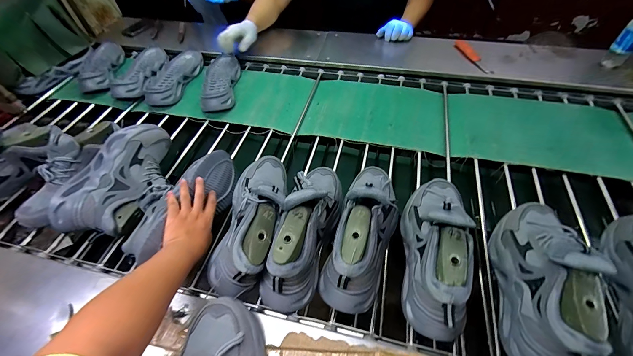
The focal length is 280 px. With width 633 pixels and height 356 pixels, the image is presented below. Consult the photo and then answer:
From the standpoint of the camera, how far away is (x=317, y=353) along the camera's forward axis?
0.450 metres

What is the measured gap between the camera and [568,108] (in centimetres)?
84.4

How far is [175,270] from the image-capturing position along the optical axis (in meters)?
0.418

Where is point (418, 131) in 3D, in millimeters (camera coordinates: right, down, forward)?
(287, -131, 800)

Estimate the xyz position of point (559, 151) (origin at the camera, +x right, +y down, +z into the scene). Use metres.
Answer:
(0.634, -0.069, 0.742)

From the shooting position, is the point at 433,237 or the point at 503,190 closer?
the point at 433,237

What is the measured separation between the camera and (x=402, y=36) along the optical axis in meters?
1.027

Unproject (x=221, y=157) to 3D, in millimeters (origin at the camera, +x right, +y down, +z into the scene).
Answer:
(-221, -48, 657)

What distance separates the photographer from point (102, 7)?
117.5 cm

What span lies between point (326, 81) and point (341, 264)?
69.9 cm

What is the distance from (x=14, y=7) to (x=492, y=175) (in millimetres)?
1486

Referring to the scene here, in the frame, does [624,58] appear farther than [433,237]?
Yes

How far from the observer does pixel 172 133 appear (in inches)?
33.22

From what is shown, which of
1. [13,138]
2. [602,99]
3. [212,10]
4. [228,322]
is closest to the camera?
[228,322]

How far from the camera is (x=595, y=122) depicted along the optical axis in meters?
0.809

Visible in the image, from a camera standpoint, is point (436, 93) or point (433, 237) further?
point (436, 93)

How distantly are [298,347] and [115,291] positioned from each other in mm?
278

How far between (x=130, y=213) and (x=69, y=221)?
0.112 m

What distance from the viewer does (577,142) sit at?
0.760 m

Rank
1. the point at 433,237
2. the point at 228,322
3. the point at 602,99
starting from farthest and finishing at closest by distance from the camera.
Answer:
the point at 602,99 > the point at 433,237 > the point at 228,322

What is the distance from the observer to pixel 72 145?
64.8 cm

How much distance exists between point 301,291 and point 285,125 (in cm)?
50.2

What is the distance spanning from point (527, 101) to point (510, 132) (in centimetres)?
17.3
